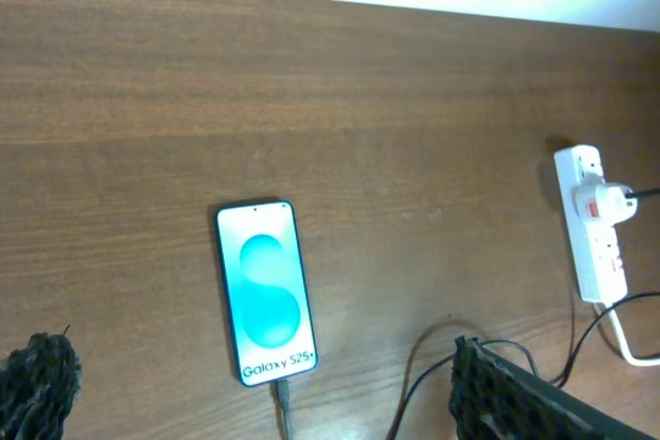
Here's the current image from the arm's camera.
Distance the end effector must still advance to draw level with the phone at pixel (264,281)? ~22.8 centimetres
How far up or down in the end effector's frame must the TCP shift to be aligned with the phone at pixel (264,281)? down by 13.6 centimetres
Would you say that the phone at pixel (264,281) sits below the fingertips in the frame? no
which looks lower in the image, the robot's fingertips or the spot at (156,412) the spot at (156,412)
